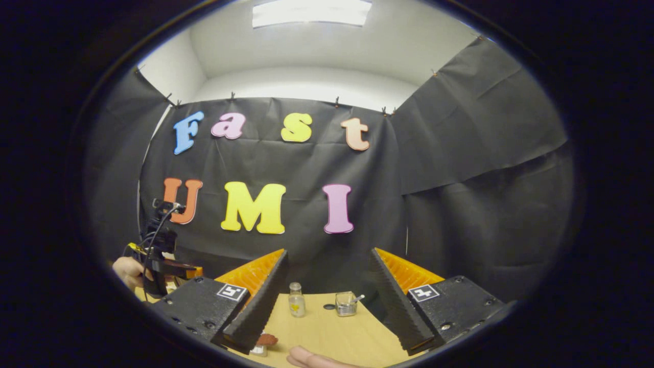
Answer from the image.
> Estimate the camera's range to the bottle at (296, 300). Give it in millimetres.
440 mm.
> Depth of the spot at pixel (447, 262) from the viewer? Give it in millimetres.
539 mm.
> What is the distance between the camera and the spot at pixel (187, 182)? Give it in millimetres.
705 mm.
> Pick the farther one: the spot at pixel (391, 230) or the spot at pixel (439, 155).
The spot at pixel (391, 230).
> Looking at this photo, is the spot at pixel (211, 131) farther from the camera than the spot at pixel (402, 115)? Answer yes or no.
No.
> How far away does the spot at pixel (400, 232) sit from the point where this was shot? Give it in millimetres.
899 mm.
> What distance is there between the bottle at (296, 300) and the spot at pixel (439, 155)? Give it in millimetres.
974 mm.
